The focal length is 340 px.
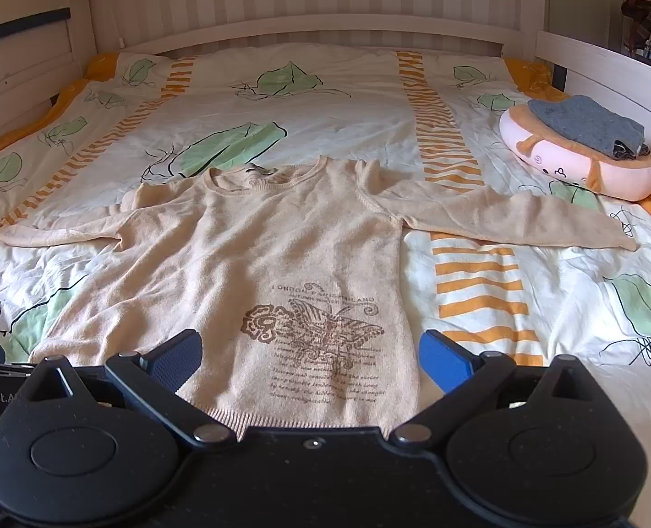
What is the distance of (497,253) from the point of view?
34.7cm

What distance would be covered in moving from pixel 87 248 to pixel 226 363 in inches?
12.34

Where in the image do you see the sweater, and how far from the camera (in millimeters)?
(274, 247), 373 millimeters

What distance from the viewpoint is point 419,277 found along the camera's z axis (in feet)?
1.09

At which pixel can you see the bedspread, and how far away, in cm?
[334,106], 77.8 cm

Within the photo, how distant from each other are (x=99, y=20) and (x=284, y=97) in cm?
110.4

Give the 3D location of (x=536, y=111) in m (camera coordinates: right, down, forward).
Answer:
(0.425, -0.299, 0.539)

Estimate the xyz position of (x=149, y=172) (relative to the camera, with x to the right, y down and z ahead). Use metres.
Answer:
(-0.348, -0.181, 0.597)

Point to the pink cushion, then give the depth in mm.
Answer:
[586, 169], 421 mm

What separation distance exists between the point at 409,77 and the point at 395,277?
955mm

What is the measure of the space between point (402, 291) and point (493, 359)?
0.769 ft

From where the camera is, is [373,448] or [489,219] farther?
[489,219]

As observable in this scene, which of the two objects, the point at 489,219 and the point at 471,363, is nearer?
the point at 471,363

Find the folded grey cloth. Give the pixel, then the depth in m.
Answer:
[586,123], 0.462 m

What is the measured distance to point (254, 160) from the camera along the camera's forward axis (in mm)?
561

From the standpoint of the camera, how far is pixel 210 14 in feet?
3.44

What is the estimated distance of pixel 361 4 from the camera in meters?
1.02

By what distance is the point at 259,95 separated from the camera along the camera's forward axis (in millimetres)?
925

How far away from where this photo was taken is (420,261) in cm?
34.9

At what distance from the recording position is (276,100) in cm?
86.4

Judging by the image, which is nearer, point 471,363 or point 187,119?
point 471,363
